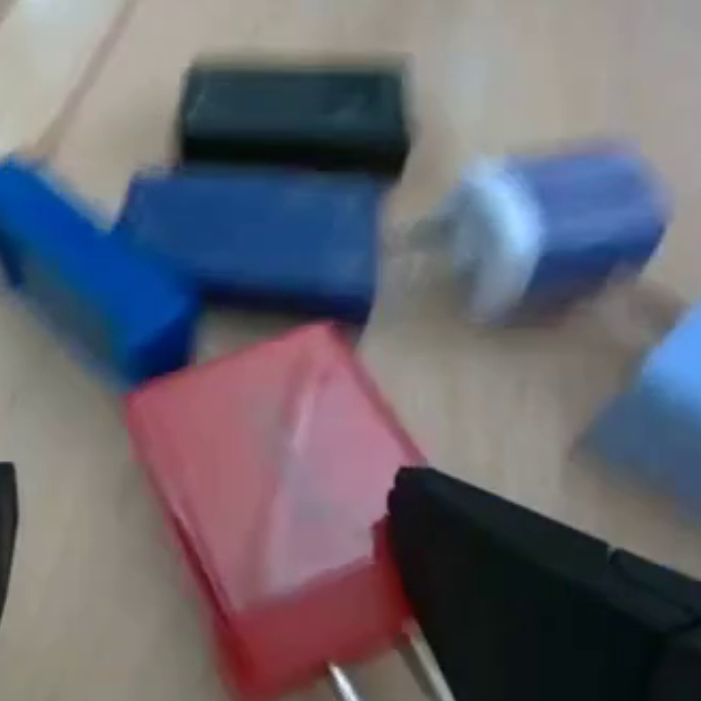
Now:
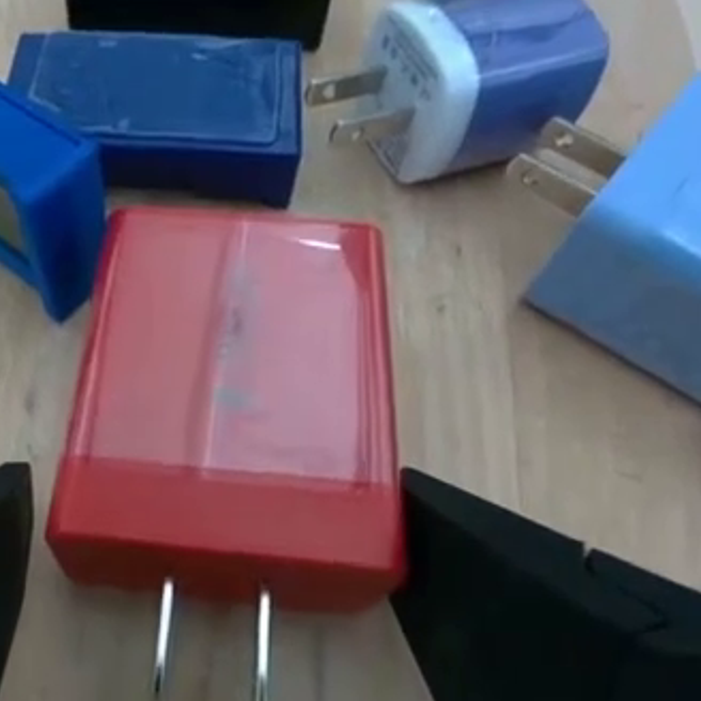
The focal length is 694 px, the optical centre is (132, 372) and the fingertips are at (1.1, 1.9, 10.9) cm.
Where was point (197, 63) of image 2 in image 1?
[288, 211]
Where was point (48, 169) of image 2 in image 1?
[152, 316]
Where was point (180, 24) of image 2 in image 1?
[275, 166]
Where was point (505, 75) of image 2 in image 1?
[565, 243]
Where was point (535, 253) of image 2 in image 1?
[595, 396]
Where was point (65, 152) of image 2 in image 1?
[163, 303]
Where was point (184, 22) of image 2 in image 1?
[279, 165]
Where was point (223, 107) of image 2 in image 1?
[308, 253]
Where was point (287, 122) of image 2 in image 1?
[365, 269]
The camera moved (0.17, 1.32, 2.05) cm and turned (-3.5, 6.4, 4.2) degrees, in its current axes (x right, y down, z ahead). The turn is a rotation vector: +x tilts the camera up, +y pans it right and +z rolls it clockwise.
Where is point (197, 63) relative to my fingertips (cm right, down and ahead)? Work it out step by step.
Match in image 1: (288, 211)
Lens distortion: small
Corrected for the turn = (288, 211) rotated by (3.5, -6.4, -4.2) degrees = (197, 161)
Parallax in y = 161 - 63 = 98 px
Pixels from centre = 161 - 372 = -211 px
Depth = (focal length * move down - pixels from centre * move ahead) / parallax = (694 * 1.32 - (-211) * 2.05) / 98 = (916.08 - (-432.55)) / 98 = 1348.63 / 98 = 13.8 cm
Right of the camera = (x - centre x) * depth / focal length = (197 - 132) * 13.8 / 694 = 1.3 cm
Down from the camera = (y - centre y) * depth / focal length = (63 - 372) * 13.8 / 694 = -6.1 cm
From the fingertips = (right, down, depth) - fingertips = (1.3, -6.1, 13.8) - (1.1, 1.9, 10.9) = (0.2, -8.0, 2.9) cm
Between the fingers? no
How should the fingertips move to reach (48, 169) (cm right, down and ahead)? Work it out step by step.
Match in image 1: (152, 316)
Lens distortion: small
Corrected for the turn = (152, 316) rotated by (3.5, -6.4, -4.2) degrees = (68, 274)
Parallax in y = 274 - 169 = 105 px
Pixels from centre = 274 - 372 = -98 px
Depth = (focal length * move down - pixels from centre * move ahead) / parallax = (694 * 1.32 - (-98) * 2.05) / 105 = (916.08 - (-200.9)) / 105 = 1116.98 / 105 = 10.6 cm
Right of the camera = (x - centre x) * depth / focal length = (48 - 132) * 10.6 / 694 = -1.3 cm
Down from the camera = (y - centre y) * depth / focal length = (169 - 372) * 10.6 / 694 = -3.1 cm
From the fingertips = (right, down, depth) - fingertips = (-1.3, -3.1, 10.6) - (1.1, 1.9, 10.9) = (-2.4, -5.0, -0.3) cm
Between the fingers? no
